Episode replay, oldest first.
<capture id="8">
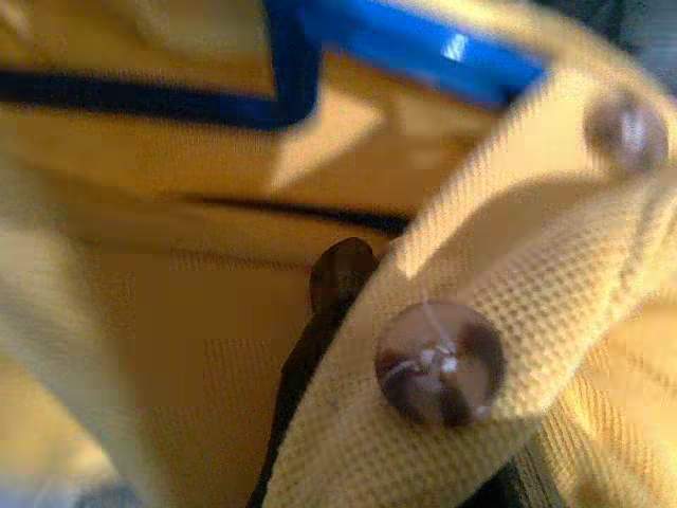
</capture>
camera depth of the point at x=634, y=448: 0.067 m
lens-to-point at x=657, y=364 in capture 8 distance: 0.073 m
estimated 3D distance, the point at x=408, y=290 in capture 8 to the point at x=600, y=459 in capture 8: 0.038 m
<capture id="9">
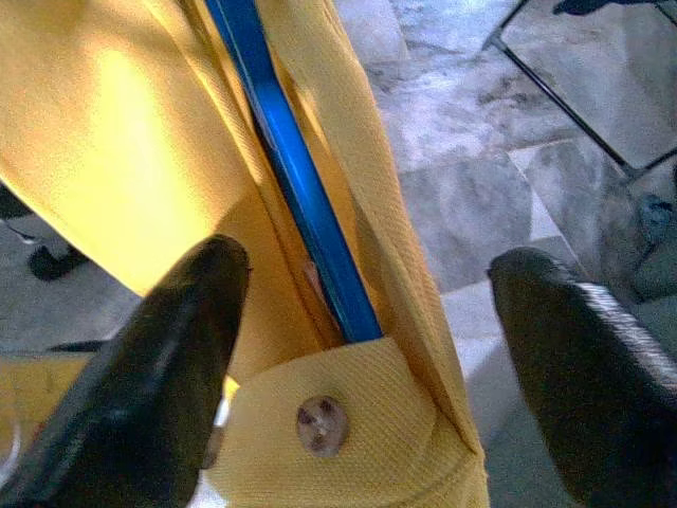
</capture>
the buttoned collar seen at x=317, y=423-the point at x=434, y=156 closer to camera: the buttoned collar seen at x=317, y=423
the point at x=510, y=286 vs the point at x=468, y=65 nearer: the point at x=510, y=286
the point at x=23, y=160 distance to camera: 0.101 m
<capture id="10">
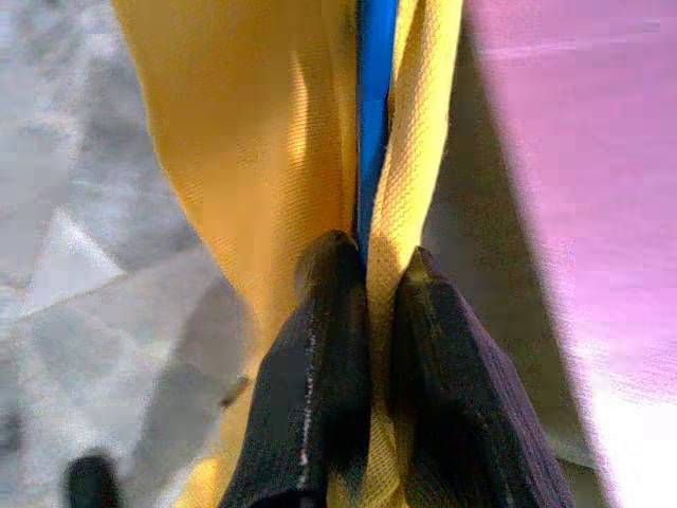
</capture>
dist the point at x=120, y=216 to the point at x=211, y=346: 0.264 m
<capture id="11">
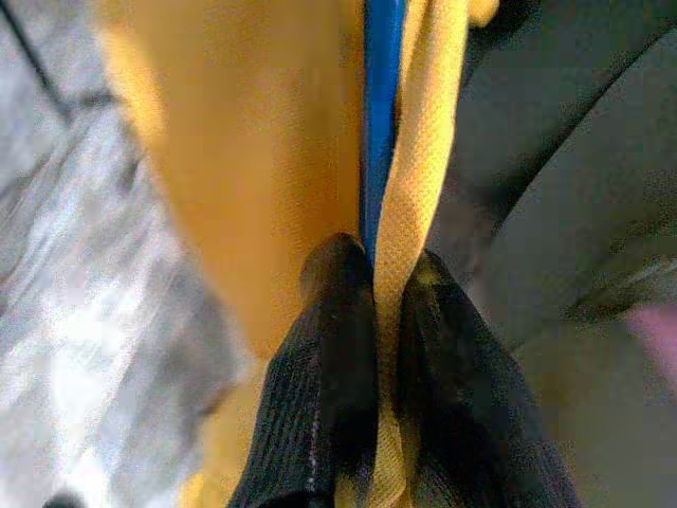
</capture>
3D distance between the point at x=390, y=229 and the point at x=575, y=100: 0.462 m
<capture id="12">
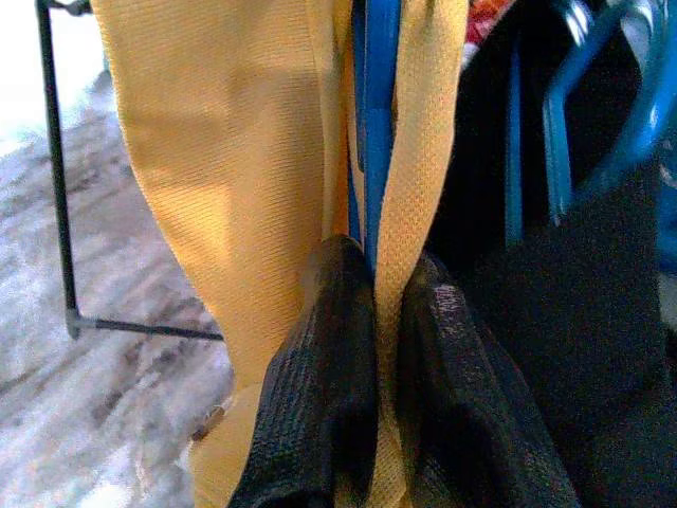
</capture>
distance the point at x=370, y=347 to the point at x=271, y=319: 0.062 m
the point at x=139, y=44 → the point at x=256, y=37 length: 0.031 m
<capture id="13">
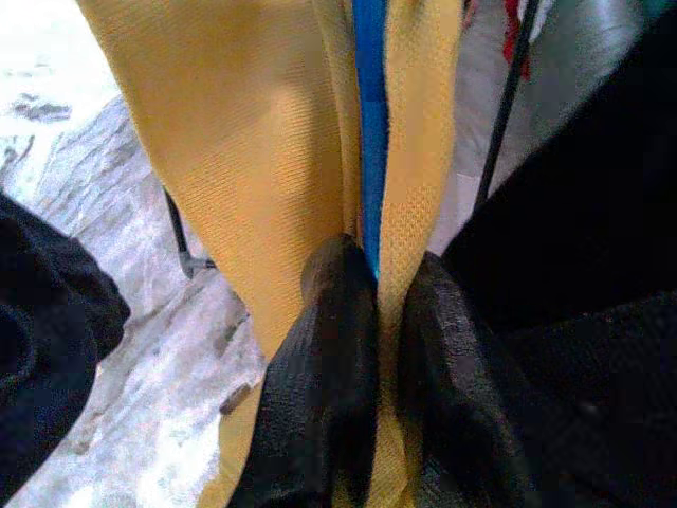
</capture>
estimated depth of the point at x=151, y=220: 0.933 m
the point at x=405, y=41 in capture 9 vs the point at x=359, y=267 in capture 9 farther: the point at x=405, y=41 in capture 9
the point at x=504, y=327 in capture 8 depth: 0.058 m
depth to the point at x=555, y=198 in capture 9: 1.102 m
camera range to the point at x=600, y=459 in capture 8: 0.063 m
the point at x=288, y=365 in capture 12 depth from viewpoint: 0.063 m
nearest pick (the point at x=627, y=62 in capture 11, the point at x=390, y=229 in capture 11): the point at x=390, y=229 in capture 11
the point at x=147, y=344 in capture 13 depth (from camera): 0.798 m
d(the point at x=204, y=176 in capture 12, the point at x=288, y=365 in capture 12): 0.077 m
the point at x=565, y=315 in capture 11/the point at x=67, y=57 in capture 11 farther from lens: the point at x=67, y=57 in capture 11
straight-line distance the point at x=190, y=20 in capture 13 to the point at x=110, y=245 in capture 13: 0.918 m
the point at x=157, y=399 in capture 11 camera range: 0.652 m
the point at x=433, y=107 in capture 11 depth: 0.065 m
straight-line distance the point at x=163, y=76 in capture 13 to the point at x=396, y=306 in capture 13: 0.084 m
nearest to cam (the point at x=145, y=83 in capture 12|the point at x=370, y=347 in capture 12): the point at x=370, y=347 in capture 12
